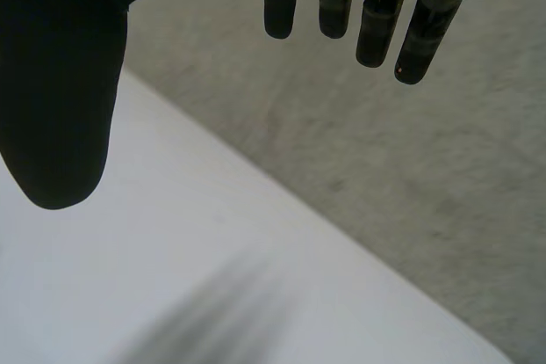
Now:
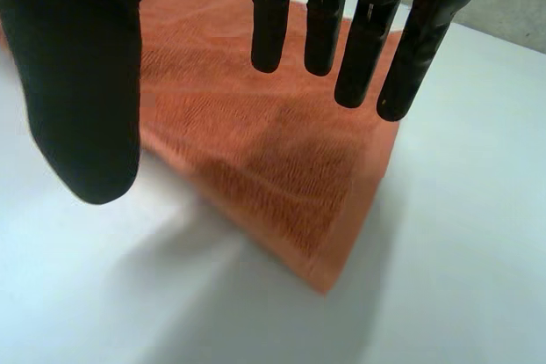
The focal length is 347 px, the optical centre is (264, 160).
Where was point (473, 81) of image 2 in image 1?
[350, 310]
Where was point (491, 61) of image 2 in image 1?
[369, 287]
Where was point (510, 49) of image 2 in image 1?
[386, 274]
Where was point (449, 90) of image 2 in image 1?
[327, 320]
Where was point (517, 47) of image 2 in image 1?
[392, 273]
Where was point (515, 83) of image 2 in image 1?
[384, 317]
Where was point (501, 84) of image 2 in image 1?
[372, 318]
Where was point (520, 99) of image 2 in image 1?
[385, 340]
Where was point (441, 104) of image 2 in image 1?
[317, 338]
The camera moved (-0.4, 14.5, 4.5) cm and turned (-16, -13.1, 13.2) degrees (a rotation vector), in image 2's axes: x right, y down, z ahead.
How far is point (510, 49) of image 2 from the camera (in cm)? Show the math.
Match in image 1: (386, 274)
Lens distortion: small
Without the rotation = (386, 274) rotated by (16, 13.1, -13.2) degrees = (491, 139)
Shift in y = 139 - 49 = 90 px
Pixels from centre = 139 - 160 = -21 px
Depth = (focal length · move down - pixels from centre · move ahead) / shift = (347 · 14.5 - (-21) · 4.5) / 90 = (5031.5 - (-94.5)) / 90 = 5126 / 90 = 57.0 cm
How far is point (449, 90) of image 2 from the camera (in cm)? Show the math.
Match in image 1: (327, 320)
Lens distortion: small
Without the rotation = (327, 320) rotated by (16, 13.1, -13.2) degrees = (430, 195)
Shift in y = 195 - 90 = 105 px
Pixels from centre = 195 - 160 = 35 px
Depth = (focal length · move down - pixels from centre · move ahead) / shift = (347 · 14.5 - 35 · 4.5) / 105 = (5031.5 - 157.5) / 105 = 4874 / 105 = 46.4 cm
